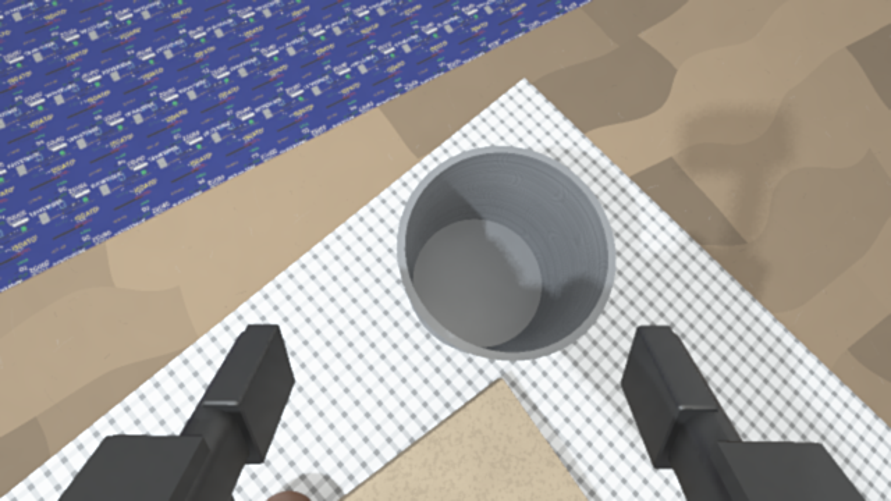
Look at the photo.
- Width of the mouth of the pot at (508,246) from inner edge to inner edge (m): 0.096
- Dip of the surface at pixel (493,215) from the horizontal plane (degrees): 85
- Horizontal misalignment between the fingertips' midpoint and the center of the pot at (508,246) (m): 0.059
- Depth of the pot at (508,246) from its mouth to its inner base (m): 0.086
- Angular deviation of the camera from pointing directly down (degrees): 16
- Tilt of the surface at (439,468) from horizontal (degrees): 0
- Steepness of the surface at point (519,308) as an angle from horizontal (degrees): 0
